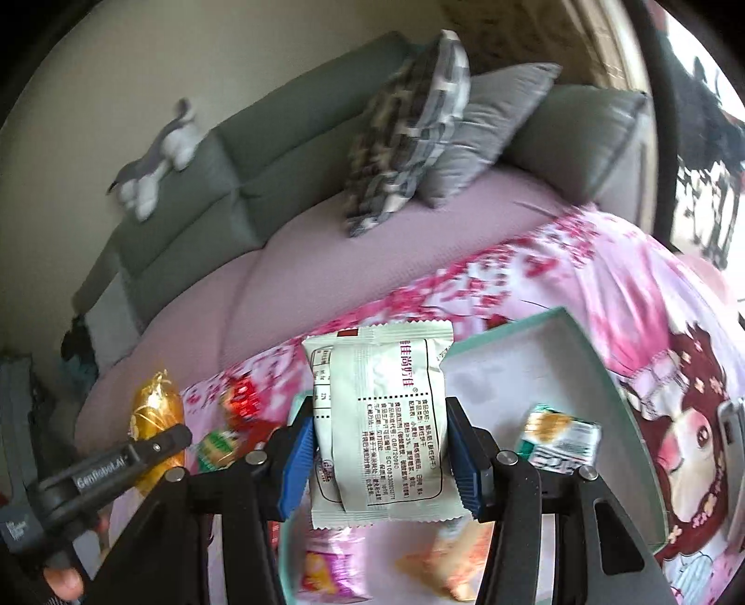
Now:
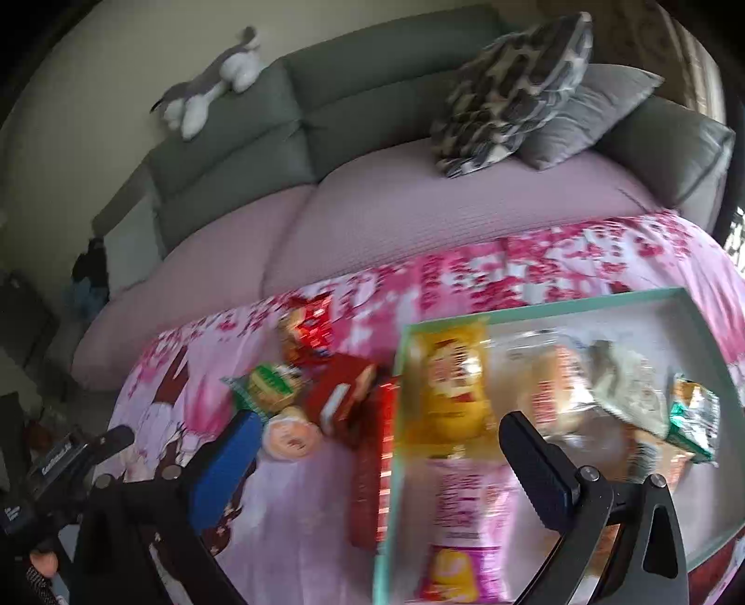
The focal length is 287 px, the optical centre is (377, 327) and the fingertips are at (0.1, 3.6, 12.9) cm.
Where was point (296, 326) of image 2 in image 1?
[229, 402]
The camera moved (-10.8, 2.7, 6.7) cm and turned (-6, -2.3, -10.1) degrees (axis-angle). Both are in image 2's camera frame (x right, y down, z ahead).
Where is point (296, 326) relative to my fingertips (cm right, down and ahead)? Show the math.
Same point in image 1: (229, 402)
Lens distortion: too large to triangulate
Depth ≈ 26.4 cm
Right of the camera ≈ -7.7 cm
Down from the camera ≈ -0.1 cm
From the fingertips = (right, down, depth) - fingertips = (-7.7, -0.1, 26.4) - (0.1, 3.6, 12.9) = (-7.8, -3.7, 13.5) cm
Between the fingers? no
